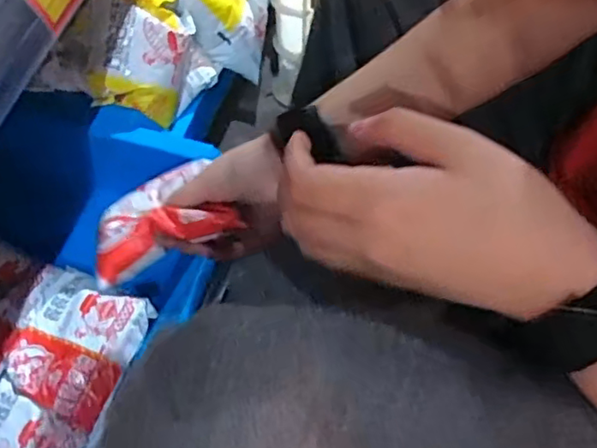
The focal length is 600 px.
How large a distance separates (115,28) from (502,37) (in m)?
0.342

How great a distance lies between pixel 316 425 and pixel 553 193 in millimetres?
126

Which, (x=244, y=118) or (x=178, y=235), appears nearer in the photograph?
(x=178, y=235)

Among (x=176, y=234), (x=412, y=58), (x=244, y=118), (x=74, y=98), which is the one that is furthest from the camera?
(x=244, y=118)

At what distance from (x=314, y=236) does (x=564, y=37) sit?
21.1 centimetres

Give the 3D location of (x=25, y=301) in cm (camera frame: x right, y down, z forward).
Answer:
(-26.5, 7.5, 56.6)

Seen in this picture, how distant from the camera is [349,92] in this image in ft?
1.254

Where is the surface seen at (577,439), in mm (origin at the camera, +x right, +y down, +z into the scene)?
(102, 79, 229)

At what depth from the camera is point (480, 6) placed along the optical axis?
35.3cm

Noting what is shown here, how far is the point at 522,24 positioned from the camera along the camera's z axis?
350 millimetres

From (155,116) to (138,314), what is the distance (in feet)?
0.625

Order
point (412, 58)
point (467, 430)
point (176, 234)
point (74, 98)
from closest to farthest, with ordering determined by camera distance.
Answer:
point (467, 430) → point (412, 58) → point (176, 234) → point (74, 98)

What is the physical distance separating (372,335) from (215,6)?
0.465m

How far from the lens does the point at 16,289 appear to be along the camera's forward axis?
572 mm

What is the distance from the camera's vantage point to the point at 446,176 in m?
0.234

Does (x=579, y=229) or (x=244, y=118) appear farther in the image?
(x=244, y=118)

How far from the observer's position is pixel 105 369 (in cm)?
52.7

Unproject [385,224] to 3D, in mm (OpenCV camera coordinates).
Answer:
(33, 0, 235)

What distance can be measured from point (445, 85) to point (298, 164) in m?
0.153

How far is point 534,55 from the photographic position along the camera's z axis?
36.2cm

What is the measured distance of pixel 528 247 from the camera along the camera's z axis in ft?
0.737

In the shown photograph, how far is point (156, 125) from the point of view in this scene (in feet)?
1.869

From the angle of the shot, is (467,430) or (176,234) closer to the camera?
(467,430)
